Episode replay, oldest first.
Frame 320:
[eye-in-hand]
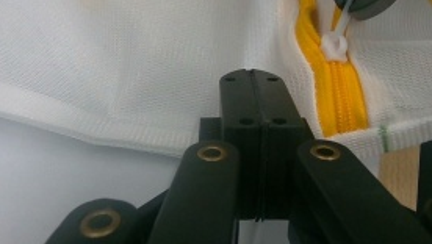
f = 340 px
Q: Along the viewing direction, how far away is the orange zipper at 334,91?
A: Approximately 9.7 cm
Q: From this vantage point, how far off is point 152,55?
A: Approximately 11.4 cm
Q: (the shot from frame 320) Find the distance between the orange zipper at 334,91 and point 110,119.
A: Approximately 6.9 cm
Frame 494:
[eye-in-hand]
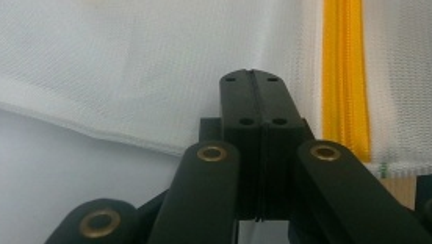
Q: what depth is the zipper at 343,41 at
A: Approximately 10.3 cm
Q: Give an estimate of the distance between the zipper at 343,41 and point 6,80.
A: Approximately 10.8 cm
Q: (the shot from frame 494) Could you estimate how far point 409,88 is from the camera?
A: Approximately 9.7 cm
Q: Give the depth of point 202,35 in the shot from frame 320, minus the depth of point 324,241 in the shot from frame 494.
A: 4.9 cm
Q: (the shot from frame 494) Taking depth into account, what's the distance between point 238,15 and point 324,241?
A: Approximately 8.5 cm
